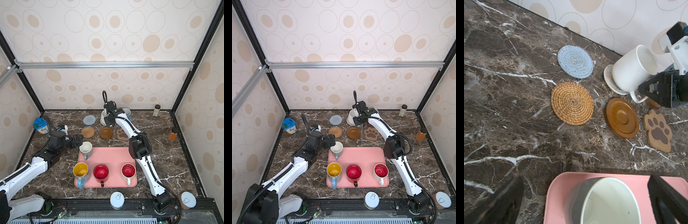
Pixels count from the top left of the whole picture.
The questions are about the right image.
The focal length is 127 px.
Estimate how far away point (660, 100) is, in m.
0.265
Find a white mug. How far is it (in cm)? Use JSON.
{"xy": [632, 70], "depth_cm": 31.2}
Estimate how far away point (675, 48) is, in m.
0.244
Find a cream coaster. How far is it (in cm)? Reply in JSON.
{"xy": [609, 80], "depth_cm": 38.2}
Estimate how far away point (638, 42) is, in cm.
48.2
